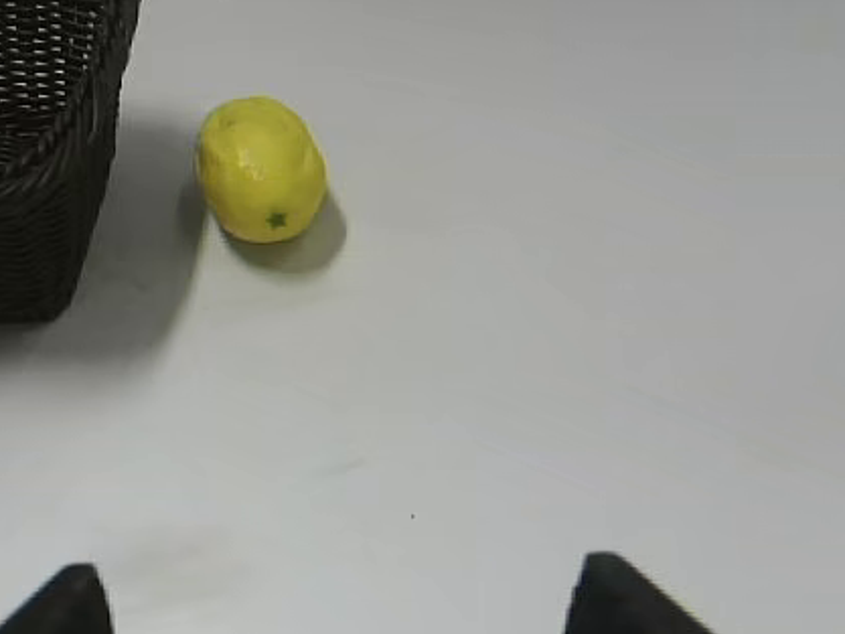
the lemon camera depth:
47.6 centimeters.
the lemon aperture needed:
6.2 centimeters.
